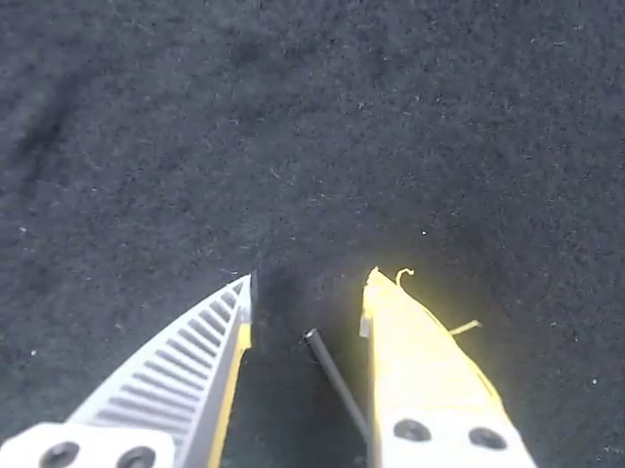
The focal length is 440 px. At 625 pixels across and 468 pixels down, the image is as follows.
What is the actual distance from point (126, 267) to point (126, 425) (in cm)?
6.4

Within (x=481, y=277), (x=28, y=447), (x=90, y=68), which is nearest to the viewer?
(x=28, y=447)

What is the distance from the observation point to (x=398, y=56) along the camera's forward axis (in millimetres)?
146

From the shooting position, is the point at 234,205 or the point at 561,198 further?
the point at 561,198

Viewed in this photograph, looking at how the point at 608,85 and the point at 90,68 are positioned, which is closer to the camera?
the point at 90,68

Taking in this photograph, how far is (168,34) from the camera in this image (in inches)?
5.17

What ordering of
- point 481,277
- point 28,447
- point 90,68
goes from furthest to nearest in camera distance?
point 481,277 → point 90,68 → point 28,447

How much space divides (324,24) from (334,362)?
10.7 centimetres

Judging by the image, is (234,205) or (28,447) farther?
(234,205)

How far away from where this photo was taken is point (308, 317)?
0.460ft

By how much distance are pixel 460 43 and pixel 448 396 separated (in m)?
0.120

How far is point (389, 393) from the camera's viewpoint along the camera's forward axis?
0.084 m

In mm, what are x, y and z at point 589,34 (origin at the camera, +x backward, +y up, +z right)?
(-163, 71, 106)

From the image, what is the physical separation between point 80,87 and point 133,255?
0.164 ft

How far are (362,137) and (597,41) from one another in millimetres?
100

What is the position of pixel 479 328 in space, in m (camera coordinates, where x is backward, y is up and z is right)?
(-0.153, -0.035, 0.061)

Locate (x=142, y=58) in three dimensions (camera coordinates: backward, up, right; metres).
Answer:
(-0.130, 0.049, -0.046)

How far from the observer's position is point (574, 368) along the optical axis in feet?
0.529

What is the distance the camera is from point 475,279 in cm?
15.3

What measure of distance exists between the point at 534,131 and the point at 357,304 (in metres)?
0.088

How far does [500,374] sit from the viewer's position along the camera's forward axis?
15.5 centimetres

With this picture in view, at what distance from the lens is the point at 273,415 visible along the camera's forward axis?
138mm

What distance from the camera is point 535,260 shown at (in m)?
0.158
